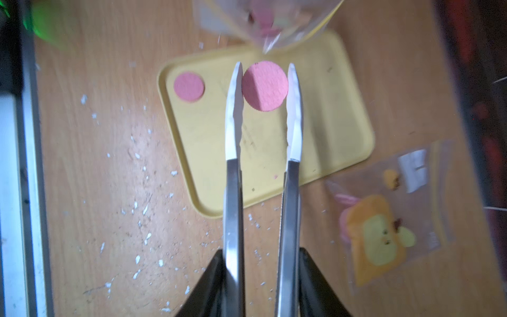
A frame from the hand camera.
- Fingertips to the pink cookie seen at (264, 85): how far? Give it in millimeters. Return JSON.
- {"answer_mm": 103}
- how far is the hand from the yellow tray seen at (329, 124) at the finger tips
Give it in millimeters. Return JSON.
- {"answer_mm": 263}
